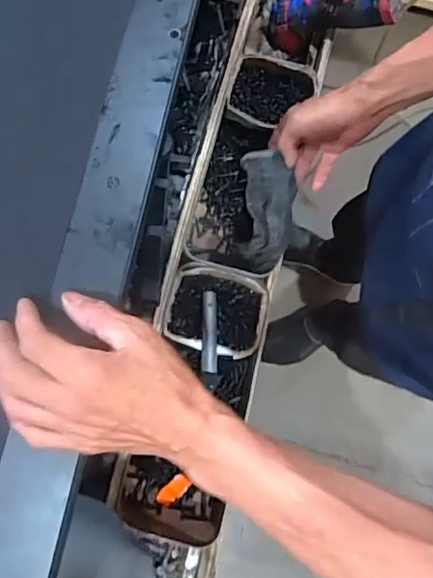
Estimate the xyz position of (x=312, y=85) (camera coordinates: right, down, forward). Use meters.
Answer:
(0.140, -0.301, 0.759)

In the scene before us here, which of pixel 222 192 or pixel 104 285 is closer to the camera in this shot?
pixel 104 285

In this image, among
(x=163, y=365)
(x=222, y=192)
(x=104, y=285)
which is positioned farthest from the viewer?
(x=222, y=192)

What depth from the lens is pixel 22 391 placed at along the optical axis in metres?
0.38

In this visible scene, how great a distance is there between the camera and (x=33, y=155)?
27.87 inches

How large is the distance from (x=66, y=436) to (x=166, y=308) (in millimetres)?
305

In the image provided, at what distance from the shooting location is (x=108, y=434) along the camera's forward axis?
0.39 m

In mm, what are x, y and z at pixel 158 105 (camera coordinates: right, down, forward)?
(-51, -163, 446)

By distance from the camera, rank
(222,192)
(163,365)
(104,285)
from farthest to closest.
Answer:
1. (222,192)
2. (104,285)
3. (163,365)

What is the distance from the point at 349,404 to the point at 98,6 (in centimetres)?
106.9

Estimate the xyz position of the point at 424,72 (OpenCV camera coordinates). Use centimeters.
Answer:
(19.4, -20.7, 49.4)

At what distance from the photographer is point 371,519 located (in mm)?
353

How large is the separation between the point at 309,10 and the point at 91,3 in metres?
0.38

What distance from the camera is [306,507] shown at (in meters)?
0.36

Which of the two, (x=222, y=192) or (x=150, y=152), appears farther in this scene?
(x=222, y=192)

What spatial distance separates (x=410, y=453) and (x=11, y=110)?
1149mm

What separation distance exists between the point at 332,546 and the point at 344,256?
2.969 ft

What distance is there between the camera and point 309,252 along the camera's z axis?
51.99 inches

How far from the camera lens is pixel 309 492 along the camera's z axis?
0.36 m

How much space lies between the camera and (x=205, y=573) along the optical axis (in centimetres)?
71.7

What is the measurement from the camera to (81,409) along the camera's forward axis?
0.38m

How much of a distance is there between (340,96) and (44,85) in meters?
0.38

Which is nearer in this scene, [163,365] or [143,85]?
[163,365]
